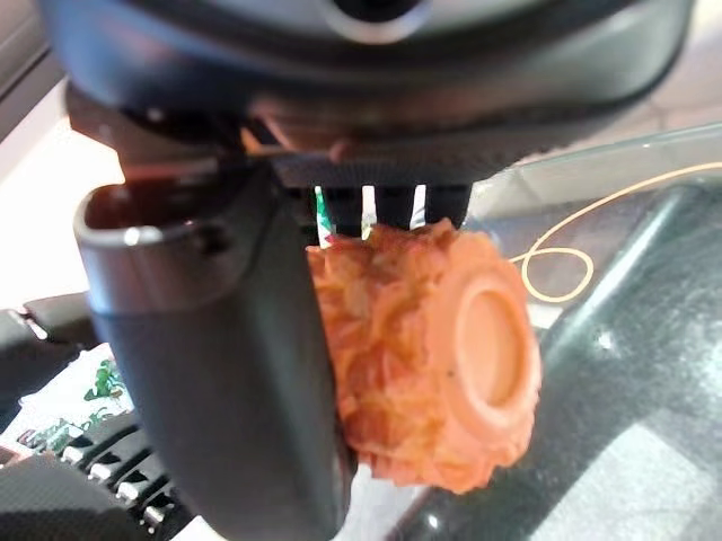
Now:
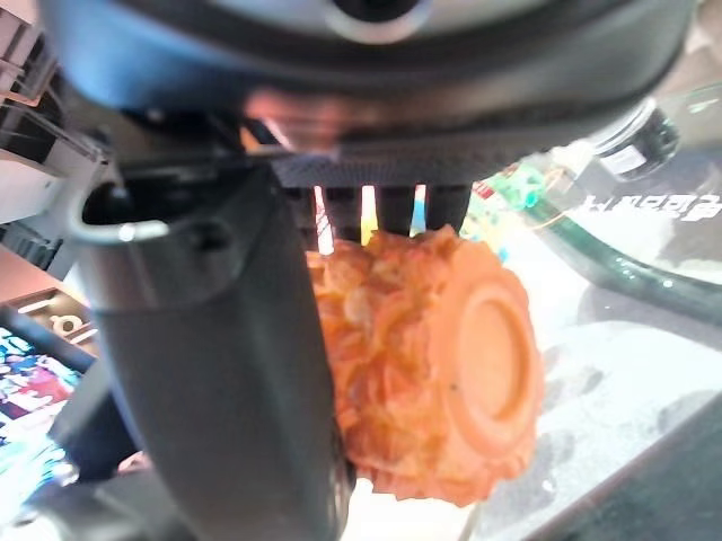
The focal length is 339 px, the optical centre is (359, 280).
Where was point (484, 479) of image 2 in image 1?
moved
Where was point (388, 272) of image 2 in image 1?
moved
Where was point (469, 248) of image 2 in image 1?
moved
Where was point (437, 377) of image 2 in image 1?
moved
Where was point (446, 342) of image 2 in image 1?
moved
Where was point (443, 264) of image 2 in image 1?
moved
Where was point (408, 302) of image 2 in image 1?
moved
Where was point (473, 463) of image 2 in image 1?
moved
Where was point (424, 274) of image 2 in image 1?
moved
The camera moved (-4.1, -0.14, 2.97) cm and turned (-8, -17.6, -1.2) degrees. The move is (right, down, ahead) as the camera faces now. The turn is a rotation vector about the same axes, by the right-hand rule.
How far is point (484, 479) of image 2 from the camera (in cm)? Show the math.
Match in image 1: it moved, so can't triangulate
Depth ≈ 8.1 cm
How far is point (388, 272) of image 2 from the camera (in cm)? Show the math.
Match in image 1: it moved, so can't triangulate
Depth ≈ 9.0 cm
